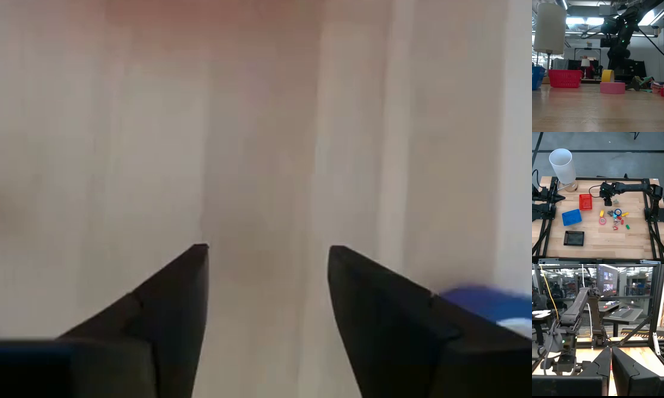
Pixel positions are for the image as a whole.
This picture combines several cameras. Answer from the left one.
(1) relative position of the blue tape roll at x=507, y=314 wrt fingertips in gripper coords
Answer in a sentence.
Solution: To land the fingertips on the blue tape roll at x=507, y=314, translate the gripper 106 mm to the right, 50 mm down and 43 mm forward.
